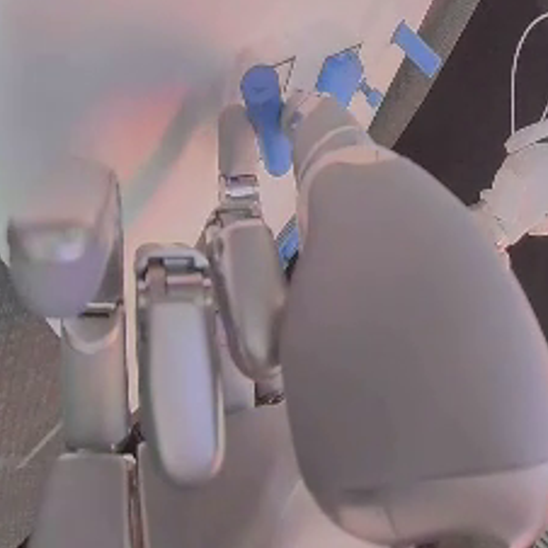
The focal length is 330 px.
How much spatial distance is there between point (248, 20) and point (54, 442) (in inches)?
11.39

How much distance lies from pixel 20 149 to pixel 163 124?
0.055 m

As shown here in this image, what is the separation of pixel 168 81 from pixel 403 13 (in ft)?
0.727

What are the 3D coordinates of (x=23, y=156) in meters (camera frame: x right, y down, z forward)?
(-0.074, -0.024, 0.077)

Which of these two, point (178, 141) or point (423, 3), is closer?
point (178, 141)

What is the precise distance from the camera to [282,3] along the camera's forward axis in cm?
11.9

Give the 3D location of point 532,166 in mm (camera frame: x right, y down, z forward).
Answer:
(291, -88, 287)

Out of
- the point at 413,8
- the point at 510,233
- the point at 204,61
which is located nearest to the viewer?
the point at 204,61

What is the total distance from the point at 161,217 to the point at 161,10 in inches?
3.49

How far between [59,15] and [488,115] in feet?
2.781

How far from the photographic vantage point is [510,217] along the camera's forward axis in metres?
0.308

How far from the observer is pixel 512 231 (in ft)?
1.023

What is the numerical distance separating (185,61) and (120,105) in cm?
2.7

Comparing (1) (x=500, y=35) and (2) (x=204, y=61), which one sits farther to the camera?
(1) (x=500, y=35)

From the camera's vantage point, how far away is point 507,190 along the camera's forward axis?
0.304 m

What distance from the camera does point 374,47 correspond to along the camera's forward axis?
0.220m

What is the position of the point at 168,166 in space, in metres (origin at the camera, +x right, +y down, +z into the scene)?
(-0.047, -0.037, 0.137)

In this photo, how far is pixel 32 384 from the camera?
0.526 feet

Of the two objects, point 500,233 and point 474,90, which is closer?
point 500,233

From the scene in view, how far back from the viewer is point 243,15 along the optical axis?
10.9cm

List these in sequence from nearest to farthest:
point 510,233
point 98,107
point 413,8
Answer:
point 98,107
point 413,8
point 510,233

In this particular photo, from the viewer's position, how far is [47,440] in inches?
8.63

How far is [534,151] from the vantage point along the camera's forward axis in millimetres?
291
